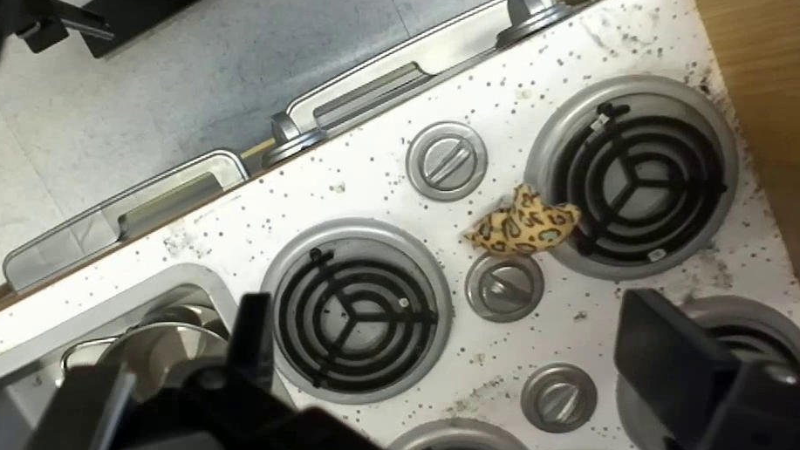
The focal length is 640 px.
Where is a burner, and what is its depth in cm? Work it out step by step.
Location: (357, 283)
Opposite edges: (342, 220), (376, 401)
Apparent size = sqrt((376 - 342)**2 + (401 - 220)**2) = 184 px
Real size ~ 13.1 cm
Depth = focal length * real size / apparent size = 640 * 13.1 / 184 = 45.6 cm
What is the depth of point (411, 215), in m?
0.437
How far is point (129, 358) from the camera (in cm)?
48.3
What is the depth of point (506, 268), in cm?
43.2
